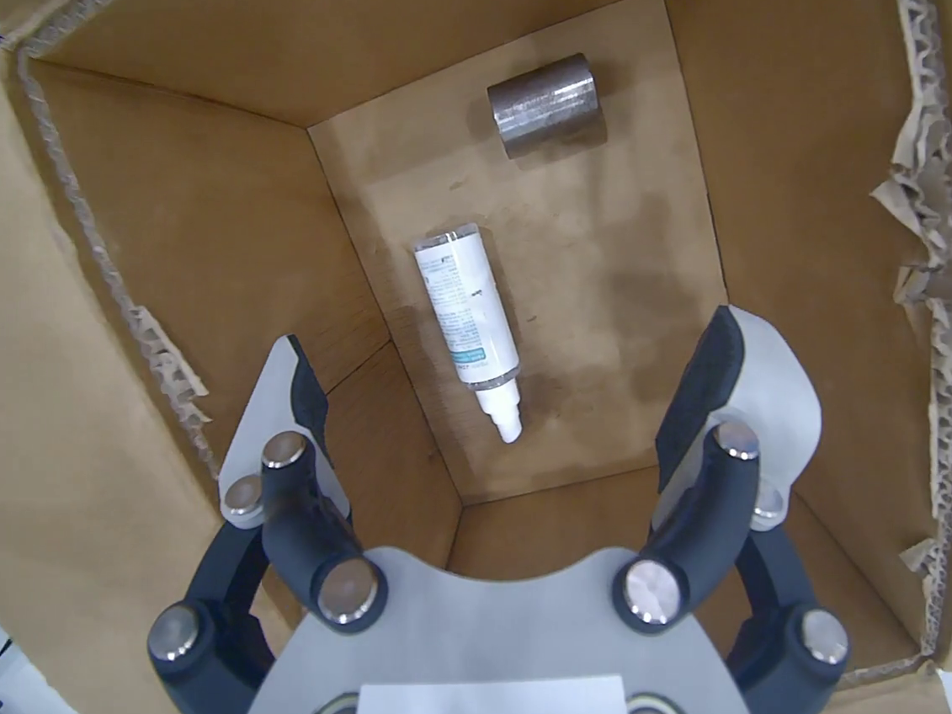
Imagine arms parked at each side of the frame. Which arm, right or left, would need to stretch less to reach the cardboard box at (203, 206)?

left

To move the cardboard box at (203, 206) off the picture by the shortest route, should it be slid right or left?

left

